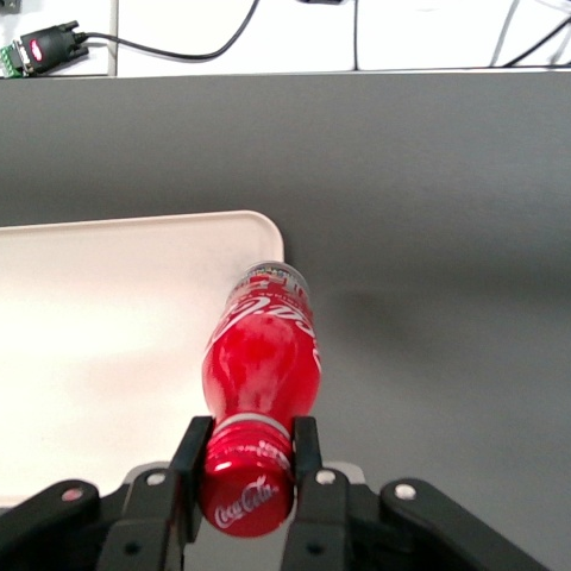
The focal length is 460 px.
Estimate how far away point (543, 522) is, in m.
0.40
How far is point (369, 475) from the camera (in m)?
0.41
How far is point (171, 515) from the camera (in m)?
0.10
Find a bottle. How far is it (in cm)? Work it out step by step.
Pixel: (259, 369)
Opposite edges: (205, 398), (315, 400)
Size in pixels = sqrt((315 - 205)^2 + (400 - 398)^2) = 110 px
Physical size: about 4.2 cm
Distance = focal length * physical size / size in pixels = 460 * 4.2 / 110 = 17.6 cm
